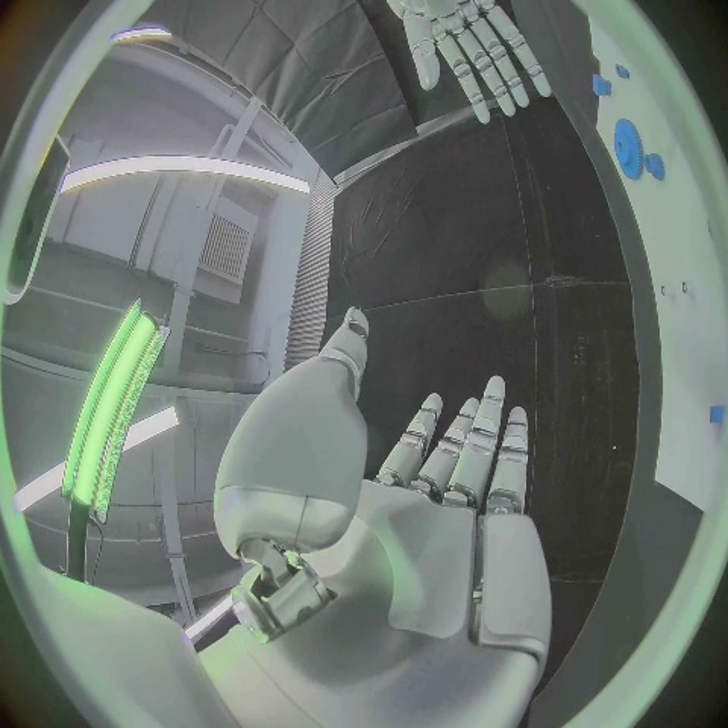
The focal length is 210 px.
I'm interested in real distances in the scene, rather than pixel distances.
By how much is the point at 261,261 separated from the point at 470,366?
2.13 metres

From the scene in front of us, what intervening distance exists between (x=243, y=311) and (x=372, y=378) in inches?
66.45

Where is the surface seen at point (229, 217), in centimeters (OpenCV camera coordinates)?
(-140.6, -121.4, 163.1)

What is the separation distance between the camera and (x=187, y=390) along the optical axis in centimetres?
141.6

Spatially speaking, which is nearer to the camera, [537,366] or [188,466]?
[537,366]

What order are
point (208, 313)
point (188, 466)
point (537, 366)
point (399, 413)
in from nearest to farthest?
point (537, 366) < point (399, 413) < point (188, 466) < point (208, 313)

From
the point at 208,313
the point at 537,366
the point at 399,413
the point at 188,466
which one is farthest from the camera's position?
the point at 208,313

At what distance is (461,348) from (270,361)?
156.1cm

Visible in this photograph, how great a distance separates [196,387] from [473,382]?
2132 mm

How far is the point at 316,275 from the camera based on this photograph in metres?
1.37

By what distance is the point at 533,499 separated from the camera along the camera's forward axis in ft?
1.39

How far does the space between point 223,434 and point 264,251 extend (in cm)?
156.6

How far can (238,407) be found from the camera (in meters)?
1.77

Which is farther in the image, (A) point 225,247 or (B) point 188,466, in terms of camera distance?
(A) point 225,247

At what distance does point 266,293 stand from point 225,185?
1.05 metres

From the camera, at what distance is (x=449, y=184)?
2.421 feet

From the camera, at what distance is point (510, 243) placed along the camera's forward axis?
56.7cm

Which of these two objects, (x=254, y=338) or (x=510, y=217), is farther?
(x=254, y=338)

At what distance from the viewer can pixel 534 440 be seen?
1.571 feet

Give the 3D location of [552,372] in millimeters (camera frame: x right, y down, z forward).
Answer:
(549, 15, 467)

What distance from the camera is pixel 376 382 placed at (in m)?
0.92

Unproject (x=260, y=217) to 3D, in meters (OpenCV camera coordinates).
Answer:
(-1.206, -1.335, 1.915)

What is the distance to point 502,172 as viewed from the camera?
22.54 inches
